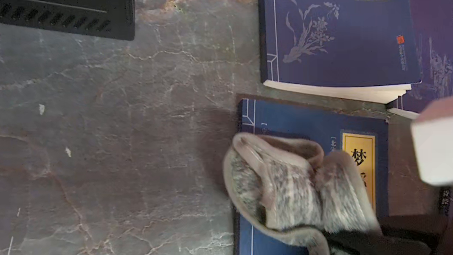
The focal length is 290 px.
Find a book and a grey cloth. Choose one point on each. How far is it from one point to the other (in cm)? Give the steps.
Book: at (336, 24), depth ~ 24.3 cm
Grey cloth: at (296, 191), depth ~ 18.7 cm
Gap across the image ~ 13.5 cm
Depth gap = 24.3 - 18.7 = 5.6 cm
Total distance = sqrt(gap across the image**2 + depth gap**2) = sqrt(13.5**2 + 5.6**2) = 14.6 cm
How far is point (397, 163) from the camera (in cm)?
26.7
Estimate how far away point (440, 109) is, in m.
0.118
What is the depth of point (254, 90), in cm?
22.8
